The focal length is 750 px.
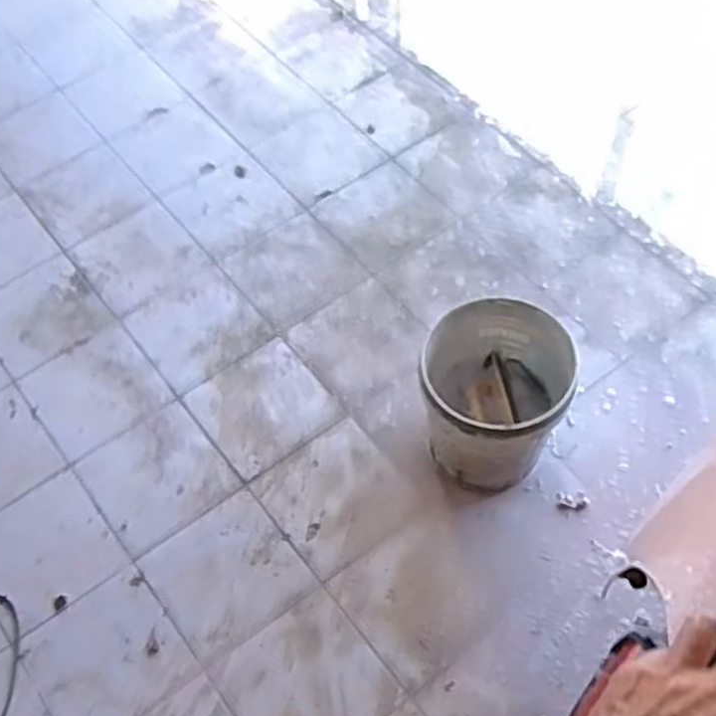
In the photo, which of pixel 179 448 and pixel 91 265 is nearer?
pixel 179 448

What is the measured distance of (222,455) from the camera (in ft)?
5.659

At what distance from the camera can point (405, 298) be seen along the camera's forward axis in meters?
1.961

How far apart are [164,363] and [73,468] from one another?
33.7 cm

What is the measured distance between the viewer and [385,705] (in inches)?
54.50

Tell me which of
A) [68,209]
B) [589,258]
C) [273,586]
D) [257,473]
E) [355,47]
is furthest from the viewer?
[355,47]

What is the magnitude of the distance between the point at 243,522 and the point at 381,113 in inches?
50.97

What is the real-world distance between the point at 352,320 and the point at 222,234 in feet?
1.479

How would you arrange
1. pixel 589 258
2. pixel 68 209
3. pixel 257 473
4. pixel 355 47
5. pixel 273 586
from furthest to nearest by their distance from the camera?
pixel 355 47 > pixel 68 209 > pixel 589 258 > pixel 257 473 > pixel 273 586

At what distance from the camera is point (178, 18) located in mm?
2646

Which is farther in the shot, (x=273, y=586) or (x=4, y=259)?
(x=4, y=259)

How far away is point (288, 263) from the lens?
2.046 meters

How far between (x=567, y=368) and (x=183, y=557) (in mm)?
895

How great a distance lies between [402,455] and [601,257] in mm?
764

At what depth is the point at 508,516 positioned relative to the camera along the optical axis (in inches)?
63.59

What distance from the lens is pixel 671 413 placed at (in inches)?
68.36

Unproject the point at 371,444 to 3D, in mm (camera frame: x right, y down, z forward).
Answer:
(30, 201, 1720)

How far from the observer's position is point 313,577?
1.548 meters

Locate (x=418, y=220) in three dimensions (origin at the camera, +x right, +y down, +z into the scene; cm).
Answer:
(15.8, -35.2, 209.4)

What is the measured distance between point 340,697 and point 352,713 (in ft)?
0.129

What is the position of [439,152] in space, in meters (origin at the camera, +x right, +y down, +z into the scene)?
(0.225, -0.556, 2.237)

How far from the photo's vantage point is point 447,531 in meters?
1.593

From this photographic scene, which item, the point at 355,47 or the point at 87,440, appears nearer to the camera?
the point at 87,440
